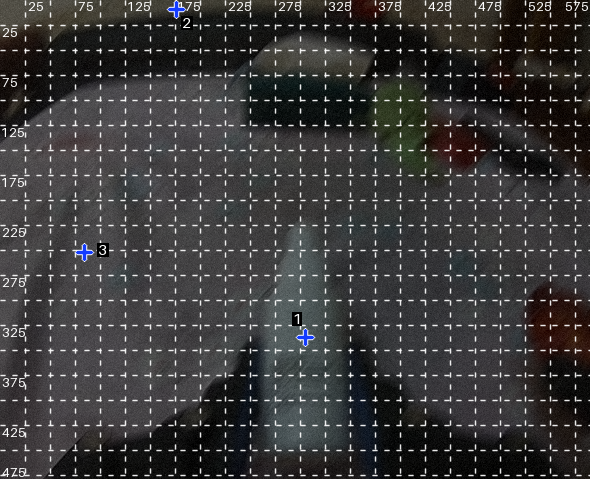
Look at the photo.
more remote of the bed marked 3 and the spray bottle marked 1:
The bed.
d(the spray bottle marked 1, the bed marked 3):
174 mm.
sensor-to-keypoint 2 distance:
1305 mm.
